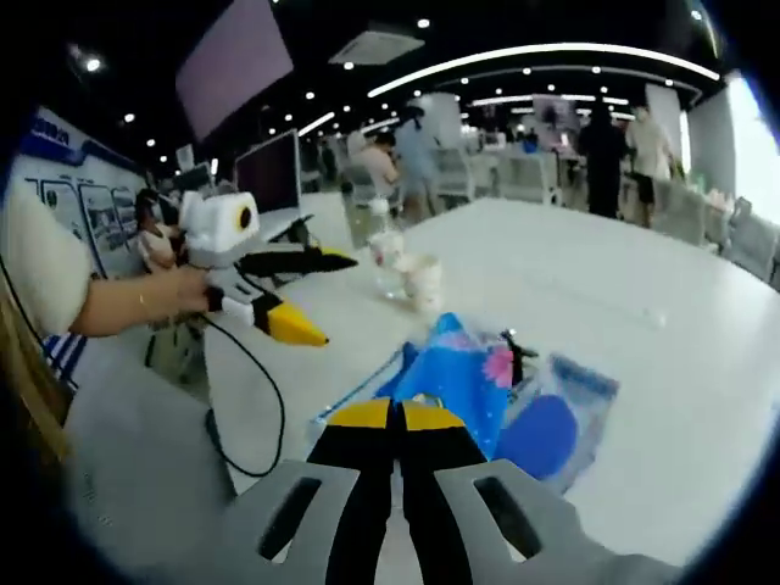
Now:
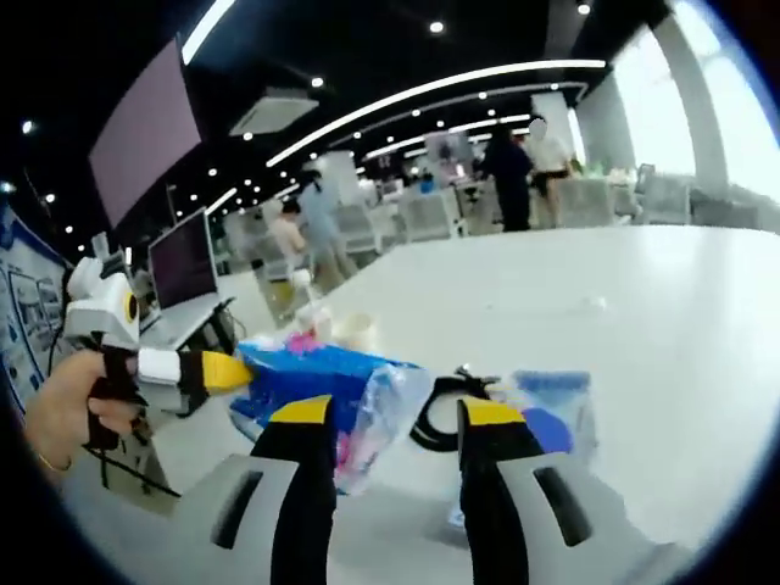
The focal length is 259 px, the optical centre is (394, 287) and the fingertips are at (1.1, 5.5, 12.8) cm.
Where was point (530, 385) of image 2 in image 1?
[561, 372]
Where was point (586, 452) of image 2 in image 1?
[581, 463]
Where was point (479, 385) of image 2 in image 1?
[518, 354]
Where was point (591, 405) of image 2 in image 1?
[606, 417]
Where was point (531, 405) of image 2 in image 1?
[555, 392]
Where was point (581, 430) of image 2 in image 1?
[587, 438]
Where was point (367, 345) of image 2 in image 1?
[428, 280]
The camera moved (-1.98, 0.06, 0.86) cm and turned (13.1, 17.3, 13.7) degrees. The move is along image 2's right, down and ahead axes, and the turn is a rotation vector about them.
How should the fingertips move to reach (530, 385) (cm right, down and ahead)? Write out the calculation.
Match in image 1: (561, 372)
Lens distortion: too large to triangulate
Depth by eye ≈ 25.9 cm
Right of the camera ≈ 16.0 cm
Down from the camera ≈ 11.6 cm
Offset = (right, down, depth) - fingertips = (16.0, 11.6, 25.9) - (1.1, 5.5, 12.8) = (14.9, 6.1, 13.1) cm
Between the fingers? no
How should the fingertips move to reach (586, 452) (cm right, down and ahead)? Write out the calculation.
Match in image 1: (581, 463)
Lens distortion: too large to triangulate
Depth by eye ≈ 15.6 cm
Right of the camera ≈ 18.3 cm
Down from the camera ≈ 15.8 cm
Offset = (right, down, depth) - fingertips = (18.3, 15.8, 15.6) - (1.1, 5.5, 12.8) = (17.2, 10.3, 2.8) cm
Between the fingers? no
